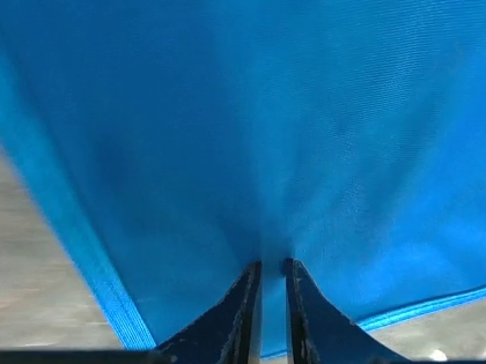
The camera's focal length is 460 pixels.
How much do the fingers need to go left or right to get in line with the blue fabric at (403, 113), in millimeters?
right 36 mm
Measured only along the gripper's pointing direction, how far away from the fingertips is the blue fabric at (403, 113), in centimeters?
about 2.0 cm
